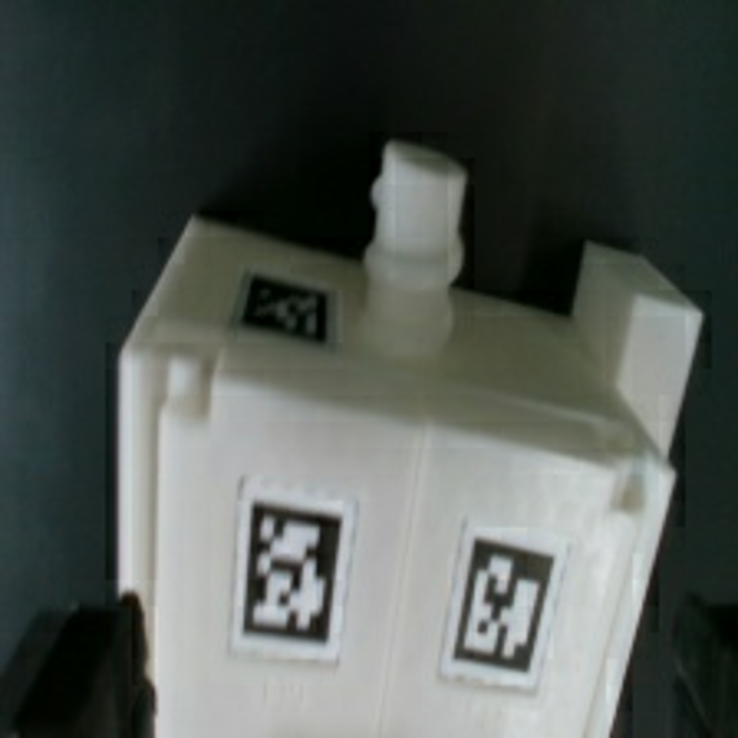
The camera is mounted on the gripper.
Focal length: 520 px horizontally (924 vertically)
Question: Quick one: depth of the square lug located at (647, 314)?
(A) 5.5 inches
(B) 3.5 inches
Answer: (A)

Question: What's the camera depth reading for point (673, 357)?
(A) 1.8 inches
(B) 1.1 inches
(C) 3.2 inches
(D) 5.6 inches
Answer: (D)

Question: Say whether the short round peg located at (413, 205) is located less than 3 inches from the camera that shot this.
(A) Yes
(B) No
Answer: (B)

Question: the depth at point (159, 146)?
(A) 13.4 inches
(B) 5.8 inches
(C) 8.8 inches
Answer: (B)

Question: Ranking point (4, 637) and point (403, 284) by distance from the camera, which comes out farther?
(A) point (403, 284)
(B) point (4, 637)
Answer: (B)

